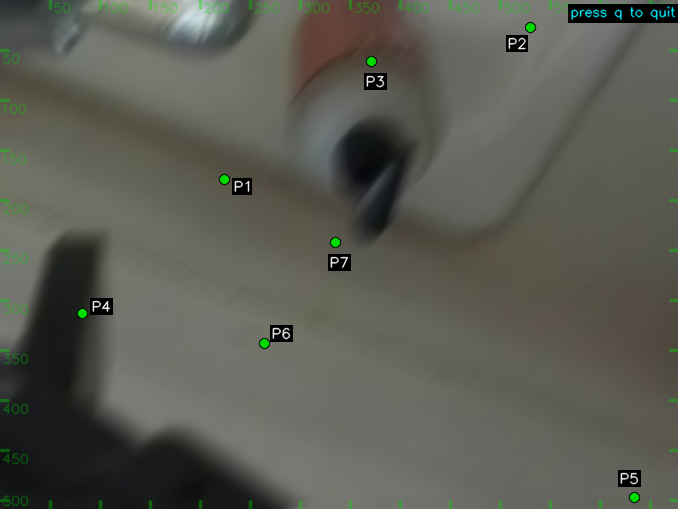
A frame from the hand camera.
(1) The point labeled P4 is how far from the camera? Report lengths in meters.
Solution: 0.130 metres
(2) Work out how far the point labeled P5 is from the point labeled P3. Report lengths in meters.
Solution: 0.271 metres
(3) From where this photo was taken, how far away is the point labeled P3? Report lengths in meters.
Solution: 0.476 metres
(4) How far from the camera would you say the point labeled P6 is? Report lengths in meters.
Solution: 0.575 metres
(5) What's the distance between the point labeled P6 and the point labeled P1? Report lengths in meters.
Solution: 0.095 metres
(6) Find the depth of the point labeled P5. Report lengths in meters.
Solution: 0.592 metres
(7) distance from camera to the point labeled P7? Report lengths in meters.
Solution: 0.607 metres
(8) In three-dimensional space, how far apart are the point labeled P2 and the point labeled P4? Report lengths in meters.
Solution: 0.482 metres
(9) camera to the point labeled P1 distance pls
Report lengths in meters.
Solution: 0.603 metres
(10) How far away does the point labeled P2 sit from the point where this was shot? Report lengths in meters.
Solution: 0.577 metres
